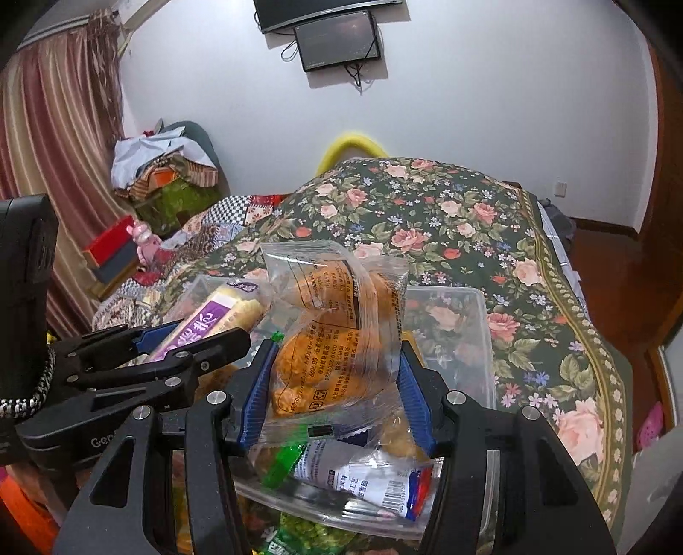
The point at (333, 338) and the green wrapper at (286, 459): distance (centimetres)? Approx. 10.6 cm.
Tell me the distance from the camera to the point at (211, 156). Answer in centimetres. Approx. 141.6 cm.
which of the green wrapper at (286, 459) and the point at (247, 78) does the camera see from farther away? The point at (247, 78).
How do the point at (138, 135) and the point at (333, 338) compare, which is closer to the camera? The point at (333, 338).
